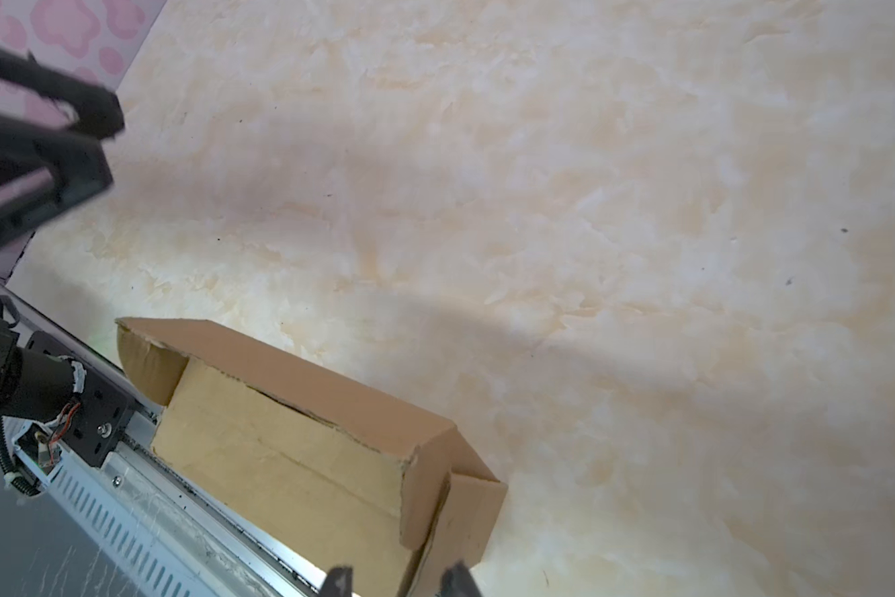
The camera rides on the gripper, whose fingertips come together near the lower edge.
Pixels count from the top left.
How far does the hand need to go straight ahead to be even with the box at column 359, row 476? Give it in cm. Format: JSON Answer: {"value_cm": 7.8}
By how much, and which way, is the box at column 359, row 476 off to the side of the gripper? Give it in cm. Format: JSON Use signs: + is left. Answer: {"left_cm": 1.5}
